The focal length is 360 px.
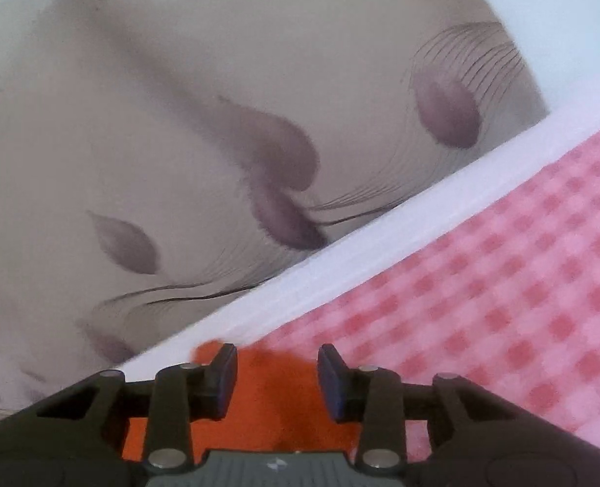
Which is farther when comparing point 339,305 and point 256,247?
point 256,247

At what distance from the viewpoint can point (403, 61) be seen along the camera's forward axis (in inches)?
9.29

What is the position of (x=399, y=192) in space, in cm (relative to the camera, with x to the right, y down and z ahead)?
(7.9, -4.1, 28.0)

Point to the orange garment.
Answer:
[280, 399]

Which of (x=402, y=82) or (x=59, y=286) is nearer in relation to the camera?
(x=402, y=82)

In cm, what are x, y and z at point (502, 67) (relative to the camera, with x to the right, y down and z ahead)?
(16.8, -14.6, 24.0)

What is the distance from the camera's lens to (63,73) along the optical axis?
225 mm

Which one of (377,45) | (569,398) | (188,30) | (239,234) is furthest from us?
(239,234)

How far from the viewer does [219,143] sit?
27.0 centimetres

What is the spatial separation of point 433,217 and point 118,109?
0.837 feet

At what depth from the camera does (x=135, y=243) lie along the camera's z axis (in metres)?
0.31

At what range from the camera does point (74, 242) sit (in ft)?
1.00

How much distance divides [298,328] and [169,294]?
156mm

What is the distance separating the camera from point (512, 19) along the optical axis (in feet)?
0.72

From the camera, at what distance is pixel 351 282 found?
10.01 inches

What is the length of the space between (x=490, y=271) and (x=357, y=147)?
12.7 cm

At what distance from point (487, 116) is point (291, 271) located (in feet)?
0.71

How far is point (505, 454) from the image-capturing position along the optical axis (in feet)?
0.17
